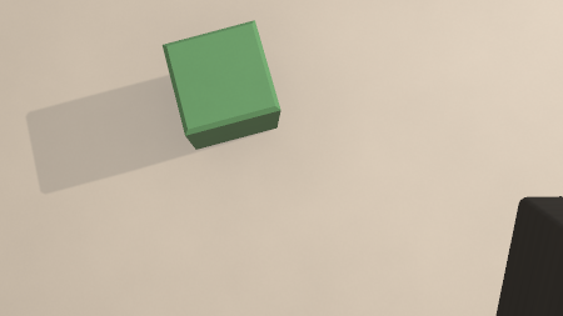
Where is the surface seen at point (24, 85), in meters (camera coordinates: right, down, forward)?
(-0.100, -0.028, 0.181)

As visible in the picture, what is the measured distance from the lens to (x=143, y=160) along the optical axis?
0.179 m

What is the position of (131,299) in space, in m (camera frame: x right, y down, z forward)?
(-0.054, 0.051, 0.172)

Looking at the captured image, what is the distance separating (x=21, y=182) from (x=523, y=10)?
20.2 centimetres

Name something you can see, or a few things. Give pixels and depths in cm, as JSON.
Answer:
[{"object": "cube", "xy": [223, 85], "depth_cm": 15.3}]

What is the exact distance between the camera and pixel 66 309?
170 mm

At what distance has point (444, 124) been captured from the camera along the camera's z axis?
18.7 cm

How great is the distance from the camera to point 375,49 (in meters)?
0.190

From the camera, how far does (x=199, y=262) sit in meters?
0.175

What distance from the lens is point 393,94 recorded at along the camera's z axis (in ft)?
0.616

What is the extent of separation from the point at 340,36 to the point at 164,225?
0.323 feet

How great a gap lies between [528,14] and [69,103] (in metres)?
0.180

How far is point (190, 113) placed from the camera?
151mm

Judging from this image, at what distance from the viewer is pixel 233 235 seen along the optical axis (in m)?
0.177

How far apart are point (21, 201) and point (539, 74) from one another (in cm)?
20.0
